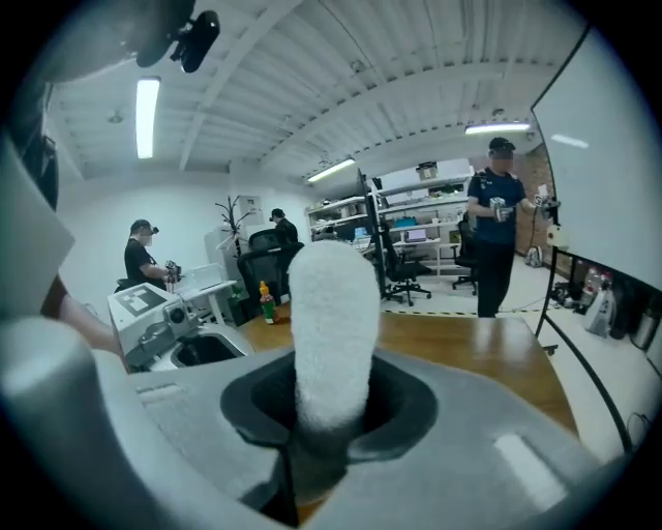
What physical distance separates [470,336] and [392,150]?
141.49 inches

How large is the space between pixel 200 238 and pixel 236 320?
4.771 ft

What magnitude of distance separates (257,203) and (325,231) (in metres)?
1.553

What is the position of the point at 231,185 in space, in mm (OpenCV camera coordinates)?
(-1883, -1484, 2410)

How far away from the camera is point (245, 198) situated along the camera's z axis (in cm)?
254.5

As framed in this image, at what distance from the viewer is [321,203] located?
3.717 m

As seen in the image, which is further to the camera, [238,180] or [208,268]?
[238,180]

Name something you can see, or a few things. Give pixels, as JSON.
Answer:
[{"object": "cloth", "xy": [331, 326]}]

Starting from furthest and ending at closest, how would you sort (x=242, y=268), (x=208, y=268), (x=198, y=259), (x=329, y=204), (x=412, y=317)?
(x=329, y=204) > (x=198, y=259) > (x=208, y=268) > (x=242, y=268) > (x=412, y=317)

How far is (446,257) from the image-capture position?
11.750 feet

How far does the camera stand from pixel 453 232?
2550mm

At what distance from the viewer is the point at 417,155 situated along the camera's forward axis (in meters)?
2.716

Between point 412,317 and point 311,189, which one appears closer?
point 412,317

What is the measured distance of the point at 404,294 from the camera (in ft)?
7.450

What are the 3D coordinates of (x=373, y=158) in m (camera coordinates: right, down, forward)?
(0.903, -2.375, 3.016)

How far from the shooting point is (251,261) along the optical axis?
1005 mm

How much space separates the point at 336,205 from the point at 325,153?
118.7cm

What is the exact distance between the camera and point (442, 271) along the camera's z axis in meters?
2.809
